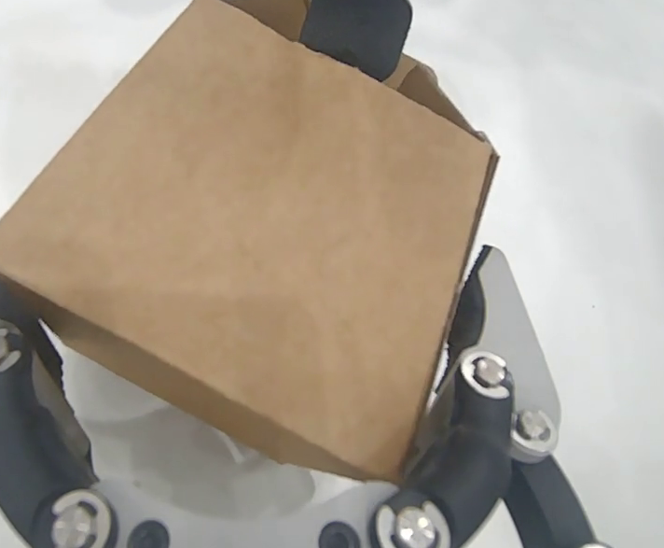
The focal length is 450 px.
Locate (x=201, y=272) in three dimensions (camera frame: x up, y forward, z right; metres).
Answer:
(0.000, 0.089, -0.026)

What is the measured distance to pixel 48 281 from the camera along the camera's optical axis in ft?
0.256

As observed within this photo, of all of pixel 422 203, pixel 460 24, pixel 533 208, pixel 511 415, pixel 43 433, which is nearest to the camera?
pixel 43 433

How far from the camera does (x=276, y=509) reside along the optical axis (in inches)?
5.55

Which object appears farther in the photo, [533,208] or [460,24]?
[460,24]

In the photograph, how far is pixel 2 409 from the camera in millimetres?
66

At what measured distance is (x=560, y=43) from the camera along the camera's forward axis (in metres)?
0.280

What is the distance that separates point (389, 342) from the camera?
9.7cm

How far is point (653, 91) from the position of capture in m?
0.294

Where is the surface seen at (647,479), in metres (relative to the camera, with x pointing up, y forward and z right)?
(-0.079, 0.194, 0.121)

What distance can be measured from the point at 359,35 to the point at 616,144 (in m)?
0.187

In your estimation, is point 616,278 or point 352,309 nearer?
point 352,309

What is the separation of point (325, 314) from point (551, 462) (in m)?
0.049

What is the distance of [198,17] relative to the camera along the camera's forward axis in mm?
107

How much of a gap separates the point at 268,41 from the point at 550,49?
0.233 metres

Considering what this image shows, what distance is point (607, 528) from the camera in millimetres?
180

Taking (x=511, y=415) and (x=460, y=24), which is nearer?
(x=511, y=415)

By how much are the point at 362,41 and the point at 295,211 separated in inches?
3.20

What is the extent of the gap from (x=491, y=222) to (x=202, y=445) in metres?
0.153

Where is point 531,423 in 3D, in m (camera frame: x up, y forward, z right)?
(-0.027, 0.090, 0.036)

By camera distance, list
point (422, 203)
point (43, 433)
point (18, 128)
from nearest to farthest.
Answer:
point (43, 433) < point (422, 203) < point (18, 128)

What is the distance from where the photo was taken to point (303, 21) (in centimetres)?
13.6

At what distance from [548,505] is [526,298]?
0.130 meters
